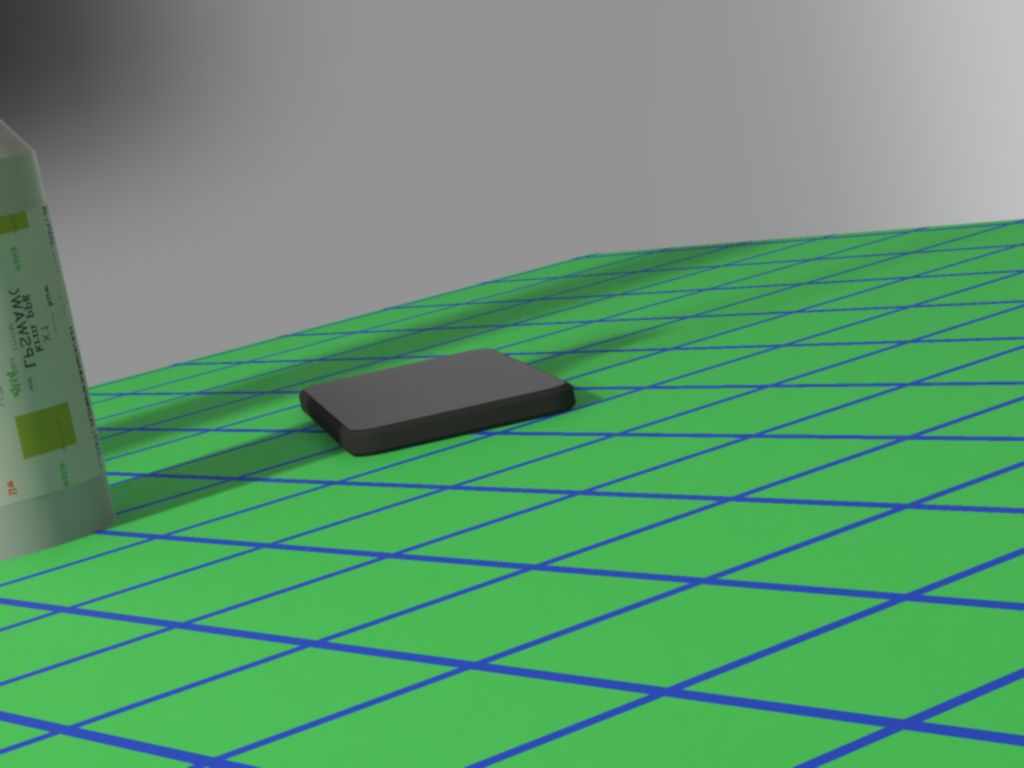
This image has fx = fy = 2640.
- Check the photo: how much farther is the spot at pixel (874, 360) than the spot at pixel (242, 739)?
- 30.5 centimetres
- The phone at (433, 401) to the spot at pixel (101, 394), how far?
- 33.6 centimetres
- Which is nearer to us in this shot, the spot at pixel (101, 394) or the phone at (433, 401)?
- the phone at (433, 401)
